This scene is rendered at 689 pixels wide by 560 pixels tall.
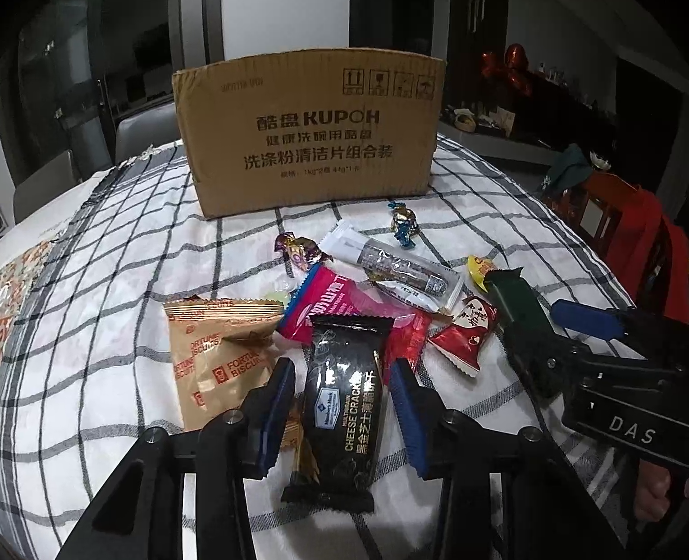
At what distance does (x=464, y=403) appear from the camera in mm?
129

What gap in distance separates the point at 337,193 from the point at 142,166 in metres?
0.460

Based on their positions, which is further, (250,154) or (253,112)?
(250,154)

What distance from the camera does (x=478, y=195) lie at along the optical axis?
296 millimetres

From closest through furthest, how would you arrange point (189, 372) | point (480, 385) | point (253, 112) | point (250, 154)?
1. point (189, 372)
2. point (480, 385)
3. point (253, 112)
4. point (250, 154)

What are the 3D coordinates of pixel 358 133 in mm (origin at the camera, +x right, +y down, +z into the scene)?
(12, -127, 216)

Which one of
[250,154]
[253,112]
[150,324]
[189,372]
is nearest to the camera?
[189,372]

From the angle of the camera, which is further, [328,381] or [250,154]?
[250,154]

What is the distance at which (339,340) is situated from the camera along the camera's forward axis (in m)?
0.126

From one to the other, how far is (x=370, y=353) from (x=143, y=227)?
0.289 m

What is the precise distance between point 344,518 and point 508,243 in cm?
25.4

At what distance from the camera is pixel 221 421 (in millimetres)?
69

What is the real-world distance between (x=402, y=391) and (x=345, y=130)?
206 mm

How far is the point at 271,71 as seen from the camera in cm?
16.0

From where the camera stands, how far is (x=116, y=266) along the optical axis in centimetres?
20.5

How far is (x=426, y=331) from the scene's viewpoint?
0.509ft

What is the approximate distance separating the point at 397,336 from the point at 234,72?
0.715ft

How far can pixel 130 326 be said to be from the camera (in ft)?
0.518

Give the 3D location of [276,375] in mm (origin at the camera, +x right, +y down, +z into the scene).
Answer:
(-26, 37, 101)

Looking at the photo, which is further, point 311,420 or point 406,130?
point 406,130

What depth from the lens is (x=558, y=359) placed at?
92mm

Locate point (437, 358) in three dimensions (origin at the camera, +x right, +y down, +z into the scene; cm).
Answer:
(5.4, 4.5, 14.9)

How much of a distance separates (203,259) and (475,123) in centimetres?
237.2
